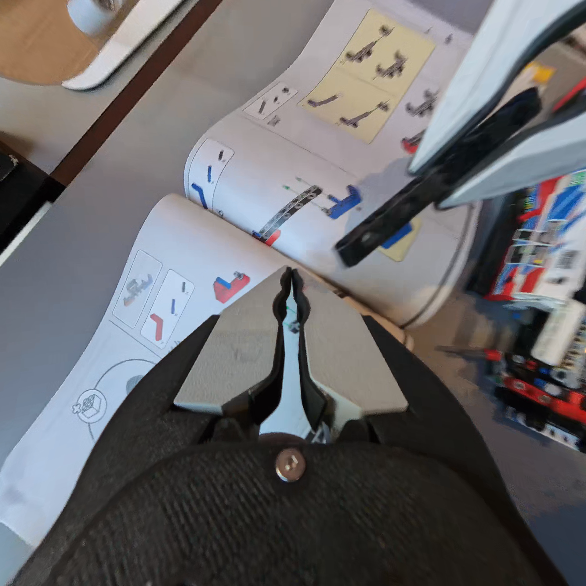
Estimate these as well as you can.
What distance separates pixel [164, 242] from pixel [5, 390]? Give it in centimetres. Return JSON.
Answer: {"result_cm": 18}
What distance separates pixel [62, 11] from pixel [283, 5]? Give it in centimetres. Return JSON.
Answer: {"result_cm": 18}
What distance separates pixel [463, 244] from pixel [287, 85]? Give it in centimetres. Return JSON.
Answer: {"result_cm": 19}
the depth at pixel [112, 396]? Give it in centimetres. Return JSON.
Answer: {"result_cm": 18}
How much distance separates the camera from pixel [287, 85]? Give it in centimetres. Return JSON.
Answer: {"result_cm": 21}
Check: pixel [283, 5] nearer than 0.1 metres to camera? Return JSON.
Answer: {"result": false}
